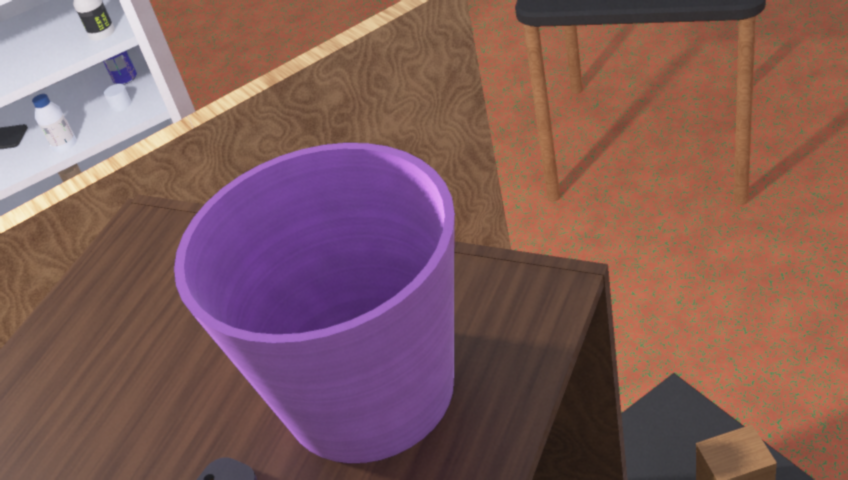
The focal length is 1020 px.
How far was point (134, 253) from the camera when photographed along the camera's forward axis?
44.4cm

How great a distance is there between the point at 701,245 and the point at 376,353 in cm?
177.8

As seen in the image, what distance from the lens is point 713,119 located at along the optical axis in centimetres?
225.2

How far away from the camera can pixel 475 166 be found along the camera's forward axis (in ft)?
3.434

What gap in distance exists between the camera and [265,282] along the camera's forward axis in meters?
0.354

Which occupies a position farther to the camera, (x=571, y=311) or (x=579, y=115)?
(x=579, y=115)

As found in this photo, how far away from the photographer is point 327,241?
1.183ft

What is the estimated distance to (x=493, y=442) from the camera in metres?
0.338

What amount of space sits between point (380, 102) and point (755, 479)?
45.4 centimetres

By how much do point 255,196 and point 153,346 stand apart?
0.095m

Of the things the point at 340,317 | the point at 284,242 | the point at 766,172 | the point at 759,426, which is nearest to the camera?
the point at 284,242

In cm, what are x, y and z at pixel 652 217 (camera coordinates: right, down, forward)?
(46.3, -4.6, 206.4)

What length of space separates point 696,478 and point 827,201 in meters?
1.309

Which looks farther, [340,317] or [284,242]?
[340,317]

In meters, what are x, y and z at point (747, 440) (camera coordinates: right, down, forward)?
(0.260, 0.161, 0.818)

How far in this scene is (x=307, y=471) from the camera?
34.3 cm

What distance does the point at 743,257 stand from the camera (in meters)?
1.940
